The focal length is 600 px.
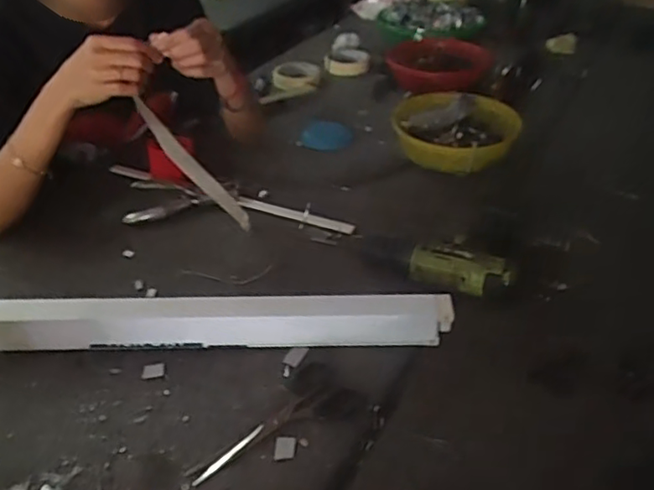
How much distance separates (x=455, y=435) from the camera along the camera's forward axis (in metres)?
0.550

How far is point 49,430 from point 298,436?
9.11 inches

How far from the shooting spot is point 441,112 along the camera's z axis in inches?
37.09

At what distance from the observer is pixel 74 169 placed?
0.931 meters

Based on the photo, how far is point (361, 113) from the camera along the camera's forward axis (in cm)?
106.4

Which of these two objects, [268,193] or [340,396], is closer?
[340,396]

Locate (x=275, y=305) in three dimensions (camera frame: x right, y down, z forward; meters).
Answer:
(-0.052, 0.061, 0.609)

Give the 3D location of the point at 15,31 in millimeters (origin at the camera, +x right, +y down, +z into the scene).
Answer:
(-450, -308, 871)

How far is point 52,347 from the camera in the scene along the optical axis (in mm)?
638

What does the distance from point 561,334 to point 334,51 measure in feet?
2.682

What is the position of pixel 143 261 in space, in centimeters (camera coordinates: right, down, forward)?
(-23.0, 2.0, 75.6)

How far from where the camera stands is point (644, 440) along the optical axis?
21.47 inches

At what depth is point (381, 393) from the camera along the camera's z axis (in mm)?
585

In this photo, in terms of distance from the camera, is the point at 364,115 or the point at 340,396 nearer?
the point at 340,396

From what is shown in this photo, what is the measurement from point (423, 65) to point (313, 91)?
210 mm

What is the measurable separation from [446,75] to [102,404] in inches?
31.35

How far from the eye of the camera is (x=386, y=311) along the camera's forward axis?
602 millimetres

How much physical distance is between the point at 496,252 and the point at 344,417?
0.842 feet

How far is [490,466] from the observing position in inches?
20.96

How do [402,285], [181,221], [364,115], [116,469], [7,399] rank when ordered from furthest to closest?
1. [364,115]
2. [181,221]
3. [402,285]
4. [7,399]
5. [116,469]

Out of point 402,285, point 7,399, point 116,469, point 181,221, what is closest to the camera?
point 116,469

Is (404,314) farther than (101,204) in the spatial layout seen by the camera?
No

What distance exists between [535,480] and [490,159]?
46.5 cm
